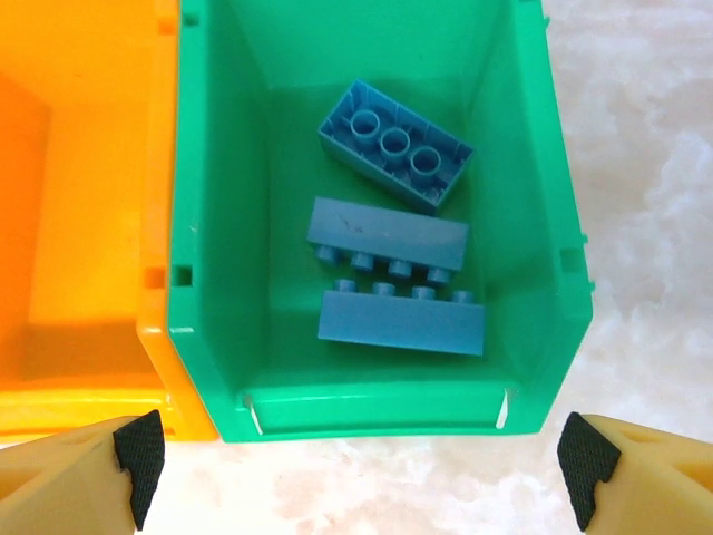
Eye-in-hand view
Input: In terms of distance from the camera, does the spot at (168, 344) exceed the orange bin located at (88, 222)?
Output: no
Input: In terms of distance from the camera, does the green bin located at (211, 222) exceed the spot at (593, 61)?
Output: no
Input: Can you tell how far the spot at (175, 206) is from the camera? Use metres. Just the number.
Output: 0.135
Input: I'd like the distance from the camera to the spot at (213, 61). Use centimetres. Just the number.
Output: 15.0
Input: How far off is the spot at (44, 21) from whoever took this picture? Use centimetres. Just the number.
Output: 18.6
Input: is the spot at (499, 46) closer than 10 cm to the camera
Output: no
